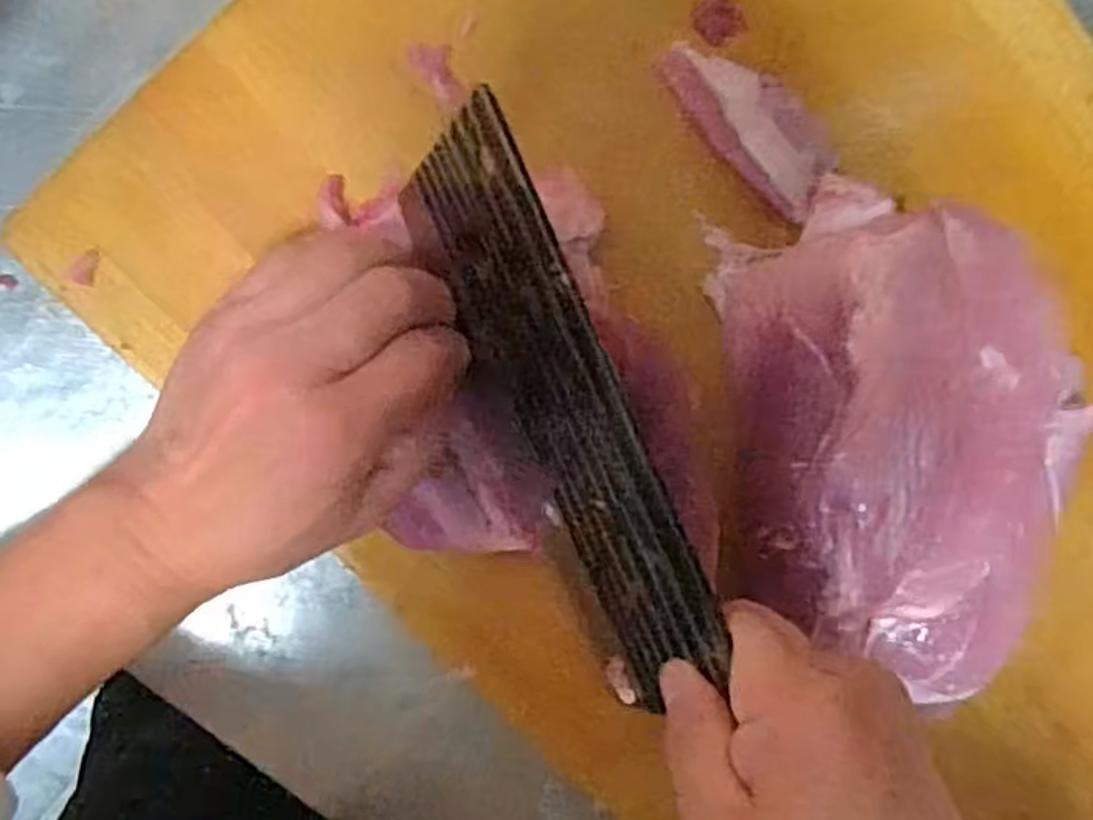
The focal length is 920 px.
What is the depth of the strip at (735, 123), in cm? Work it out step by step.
Opposite edges: (671, 47), (816, 191)
True size: about 7.7 cm
Apparent size = sqrt((816 - 671)^2 + (191 - 47)^2) = 204 px
Depth = focal length * true size / apparent size = 920 * 7.7 / 204 = 34.7 cm
